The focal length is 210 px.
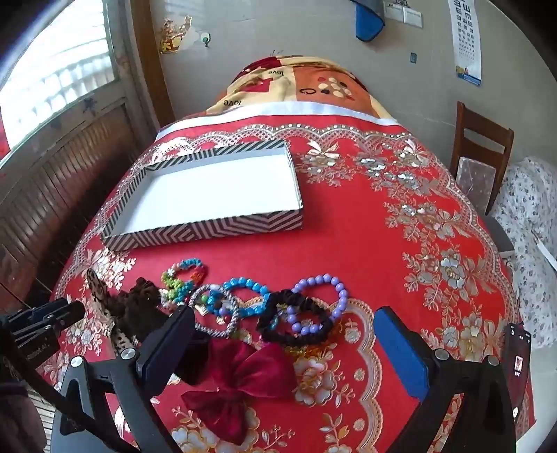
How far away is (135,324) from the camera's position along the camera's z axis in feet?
0.61

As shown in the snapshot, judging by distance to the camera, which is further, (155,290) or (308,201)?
(308,201)

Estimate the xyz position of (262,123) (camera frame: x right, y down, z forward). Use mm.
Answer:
(-44, -298, 459)

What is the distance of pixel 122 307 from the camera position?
8.19 inches

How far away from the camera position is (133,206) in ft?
1.17

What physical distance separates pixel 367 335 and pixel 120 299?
11.37 inches

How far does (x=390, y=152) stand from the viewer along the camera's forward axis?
0.41 metres

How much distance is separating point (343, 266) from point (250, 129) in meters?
0.40

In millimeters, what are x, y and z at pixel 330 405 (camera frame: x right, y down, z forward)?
(46, 144, 153)

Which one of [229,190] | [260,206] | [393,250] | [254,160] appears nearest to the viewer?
[393,250]

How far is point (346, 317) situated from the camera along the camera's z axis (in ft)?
0.68

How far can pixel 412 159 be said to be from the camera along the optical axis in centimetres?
39.4

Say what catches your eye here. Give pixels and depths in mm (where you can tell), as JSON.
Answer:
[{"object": "maroon velvet bow", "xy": [244, 387], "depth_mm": 153}, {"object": "silver sparkly band", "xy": [223, 314]}, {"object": "purple bead bracelet", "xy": [324, 296]}, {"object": "black scrunchie", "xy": [296, 326], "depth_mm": 198}, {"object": "multicolored bead bracelet", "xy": [185, 279]}, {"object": "blue bead bracelet", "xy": [247, 296]}]

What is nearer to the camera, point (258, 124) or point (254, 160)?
point (254, 160)

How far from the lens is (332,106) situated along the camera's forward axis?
0.46 metres

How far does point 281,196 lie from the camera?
331 mm

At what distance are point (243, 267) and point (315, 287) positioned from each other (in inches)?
3.47

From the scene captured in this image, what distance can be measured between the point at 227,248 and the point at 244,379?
6.58 inches
